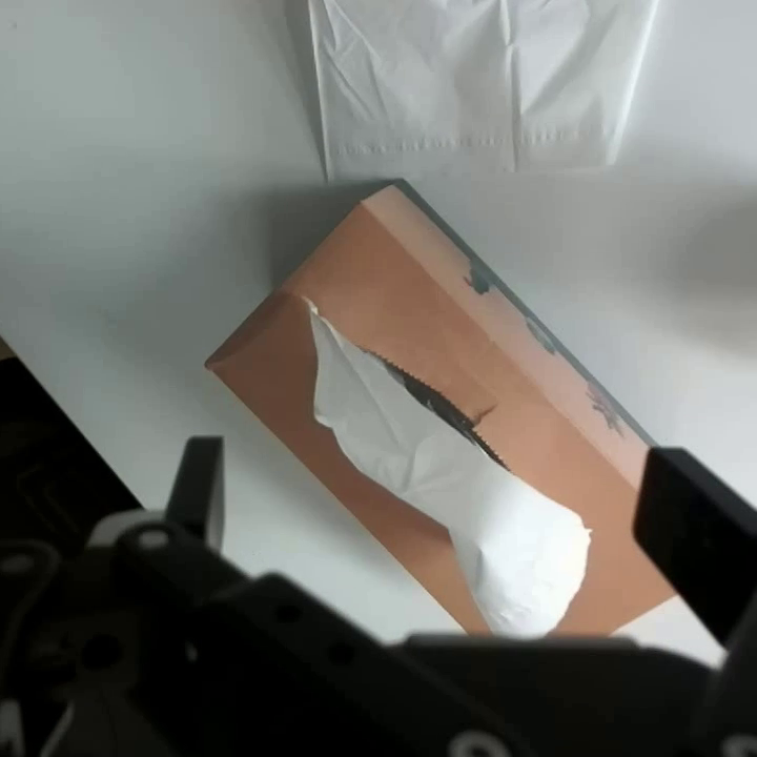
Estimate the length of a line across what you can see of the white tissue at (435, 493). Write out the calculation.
Real size ≈ 12.0 cm
Edges: (314, 398), (570, 600)
Size in the image = √((570 − 314)² + (600 − 398)²) = 326 px
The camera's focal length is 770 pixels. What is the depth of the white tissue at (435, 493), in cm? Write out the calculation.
Depth = focal length × real size ÷ size in the image = 770 × 12.0 ÷ 326 = 28.3 cm
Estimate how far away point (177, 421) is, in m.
0.556
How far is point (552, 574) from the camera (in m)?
0.276
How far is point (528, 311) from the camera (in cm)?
44.7
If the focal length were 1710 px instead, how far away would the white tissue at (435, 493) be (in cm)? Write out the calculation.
Depth = focal length × real size ÷ size in the image = 1710 × 12.0 ÷ 326 = 62.9 cm
